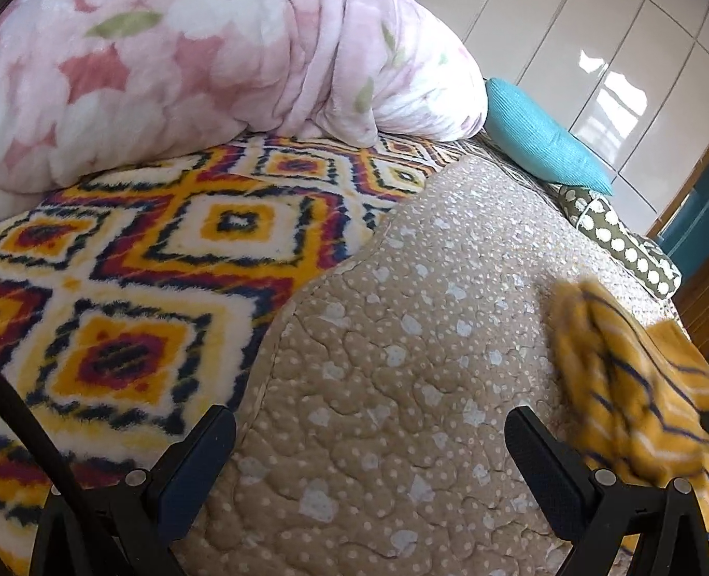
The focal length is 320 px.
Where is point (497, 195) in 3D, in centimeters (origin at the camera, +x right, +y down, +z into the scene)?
(23.3, -15.7, 47.4)

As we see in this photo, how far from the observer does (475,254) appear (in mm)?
281

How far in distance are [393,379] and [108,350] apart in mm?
144

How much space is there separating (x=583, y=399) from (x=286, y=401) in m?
0.195

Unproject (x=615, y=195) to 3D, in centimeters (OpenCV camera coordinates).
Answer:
(172.2, -67.1, 153.9)

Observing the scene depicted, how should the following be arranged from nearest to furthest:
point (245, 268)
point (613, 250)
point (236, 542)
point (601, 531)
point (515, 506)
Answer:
point (601, 531) → point (236, 542) → point (515, 506) → point (245, 268) → point (613, 250)

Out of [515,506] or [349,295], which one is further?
[349,295]

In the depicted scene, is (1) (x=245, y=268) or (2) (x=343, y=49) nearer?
(1) (x=245, y=268)

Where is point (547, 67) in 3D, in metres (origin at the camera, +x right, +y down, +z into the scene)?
(1.157, -1.420, 1.366)

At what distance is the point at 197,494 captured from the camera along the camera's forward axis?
6.8 cm

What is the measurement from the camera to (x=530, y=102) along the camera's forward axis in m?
0.563

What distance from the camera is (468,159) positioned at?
0.561 meters

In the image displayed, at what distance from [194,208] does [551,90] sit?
2175mm

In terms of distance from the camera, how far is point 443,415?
0.152m

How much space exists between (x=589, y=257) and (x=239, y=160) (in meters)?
0.576

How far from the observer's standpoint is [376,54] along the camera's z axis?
26.1cm

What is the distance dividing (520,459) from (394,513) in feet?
0.188

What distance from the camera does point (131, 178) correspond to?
0.208m

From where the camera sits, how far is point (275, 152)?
0.309 metres

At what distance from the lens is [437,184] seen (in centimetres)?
38.8

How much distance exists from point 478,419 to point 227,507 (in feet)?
0.440

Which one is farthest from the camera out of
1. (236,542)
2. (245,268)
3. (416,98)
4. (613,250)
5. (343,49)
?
(613,250)

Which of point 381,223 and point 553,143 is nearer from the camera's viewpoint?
point 381,223
